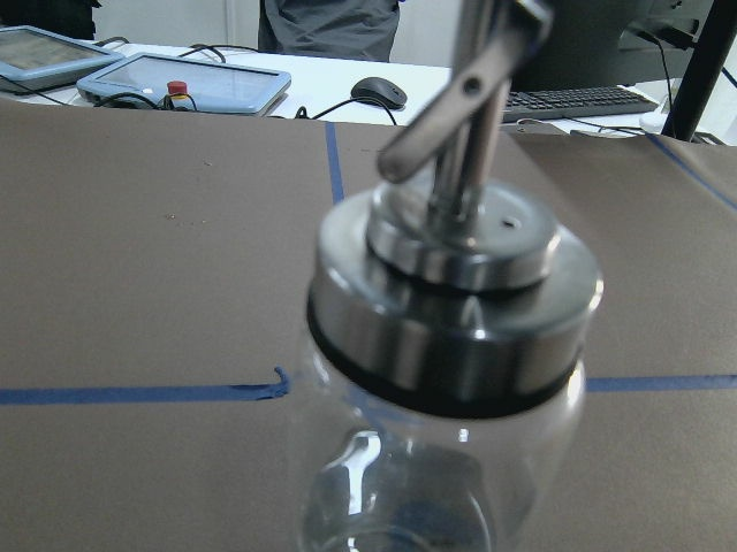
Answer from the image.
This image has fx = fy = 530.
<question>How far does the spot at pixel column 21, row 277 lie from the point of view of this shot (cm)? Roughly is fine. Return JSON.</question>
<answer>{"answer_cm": 33}</answer>
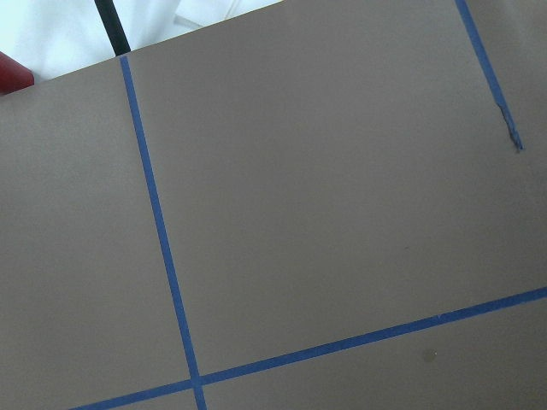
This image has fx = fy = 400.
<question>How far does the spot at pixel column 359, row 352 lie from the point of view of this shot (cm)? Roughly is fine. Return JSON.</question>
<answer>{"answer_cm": 42}</answer>
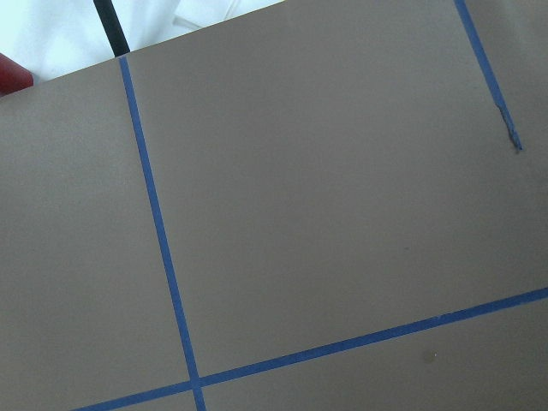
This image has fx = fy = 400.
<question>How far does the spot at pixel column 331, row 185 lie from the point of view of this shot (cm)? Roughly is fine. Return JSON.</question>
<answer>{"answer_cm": 45}</answer>
